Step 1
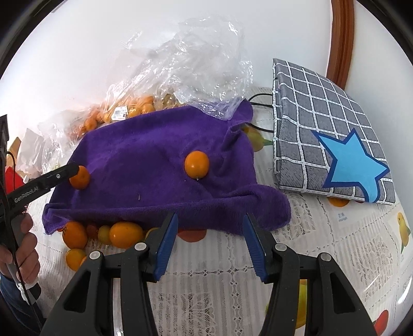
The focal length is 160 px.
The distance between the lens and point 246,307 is 110 millimetres.
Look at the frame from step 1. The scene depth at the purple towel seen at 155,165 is 230 millimetres.
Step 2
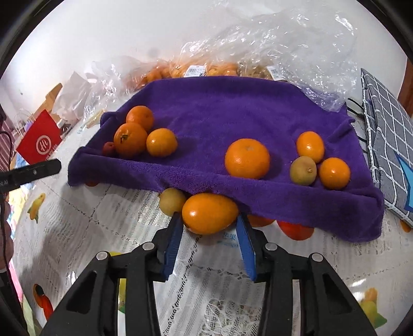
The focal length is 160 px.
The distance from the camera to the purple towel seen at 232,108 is 220 millimetres.
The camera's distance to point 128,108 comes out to 217 millimetres.
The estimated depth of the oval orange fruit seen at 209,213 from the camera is 109 millimetres.
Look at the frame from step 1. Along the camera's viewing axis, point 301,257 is 68 millimetres out.
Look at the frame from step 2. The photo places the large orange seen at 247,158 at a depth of 127 millimetres.
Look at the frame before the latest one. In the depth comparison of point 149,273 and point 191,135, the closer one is point 149,273.
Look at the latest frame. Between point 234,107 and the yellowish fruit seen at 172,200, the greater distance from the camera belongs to point 234,107.
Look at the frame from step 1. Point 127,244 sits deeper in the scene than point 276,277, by 84 millimetres.
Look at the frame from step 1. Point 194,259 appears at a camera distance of 149 millimetres.
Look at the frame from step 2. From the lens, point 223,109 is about 220 millimetres away.
